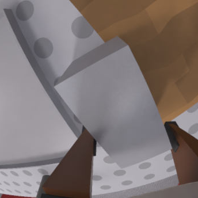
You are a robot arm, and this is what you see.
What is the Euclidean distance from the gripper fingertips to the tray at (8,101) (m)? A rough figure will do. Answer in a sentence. The distance separating the tray from the fingertips is 0.12 m.
